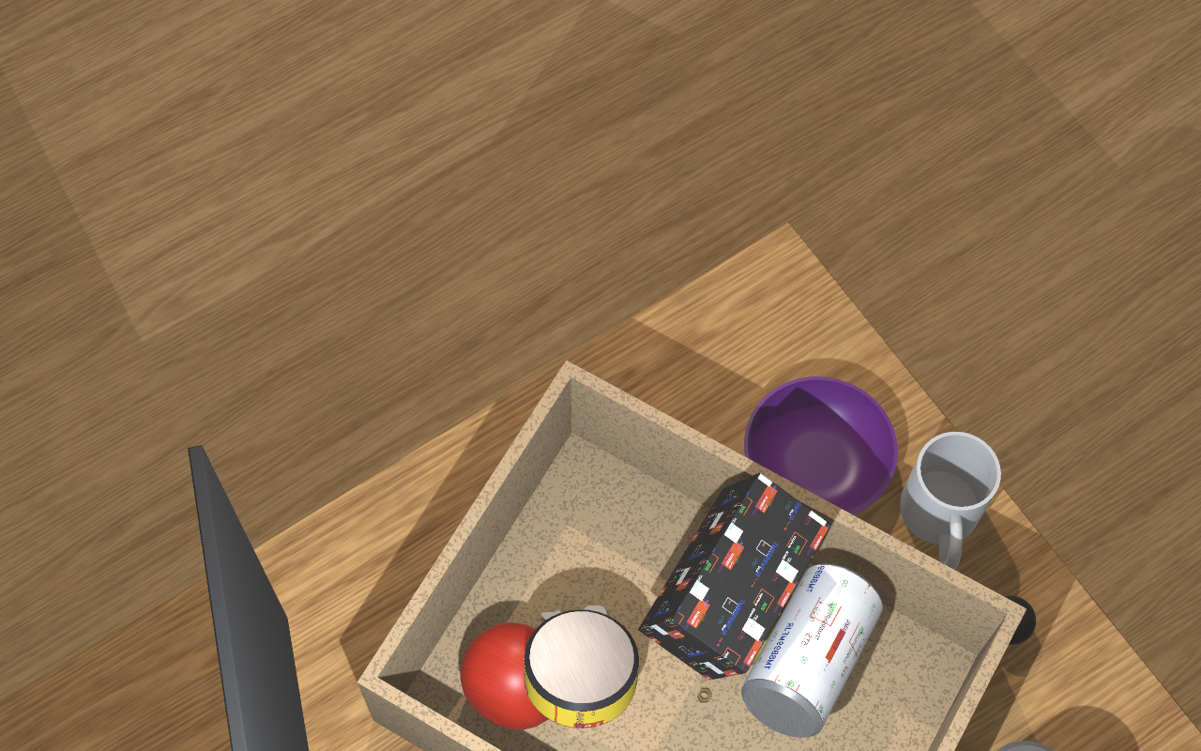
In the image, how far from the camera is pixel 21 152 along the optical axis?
272.9 cm

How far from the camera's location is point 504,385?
2.591m

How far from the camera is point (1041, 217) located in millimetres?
2705

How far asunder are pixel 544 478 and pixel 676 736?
241 mm

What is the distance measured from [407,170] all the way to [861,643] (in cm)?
147.1

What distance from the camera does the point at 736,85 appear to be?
9.146 ft

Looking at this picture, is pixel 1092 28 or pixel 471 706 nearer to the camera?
pixel 471 706

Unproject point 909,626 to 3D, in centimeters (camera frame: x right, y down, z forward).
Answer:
(25.0, 20.3, 152.6)

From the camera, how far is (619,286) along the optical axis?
8.705 feet

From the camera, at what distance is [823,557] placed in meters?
1.518

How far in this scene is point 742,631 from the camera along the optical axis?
1364 millimetres

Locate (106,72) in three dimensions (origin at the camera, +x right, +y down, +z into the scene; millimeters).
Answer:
(-728, -446, 2784)

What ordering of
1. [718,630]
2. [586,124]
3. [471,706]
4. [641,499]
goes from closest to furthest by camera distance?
[718,630]
[471,706]
[641,499]
[586,124]

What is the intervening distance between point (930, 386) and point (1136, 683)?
1.110 meters

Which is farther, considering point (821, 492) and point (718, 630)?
point (821, 492)

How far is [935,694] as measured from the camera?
1504mm

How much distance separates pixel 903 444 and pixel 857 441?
40 millimetres

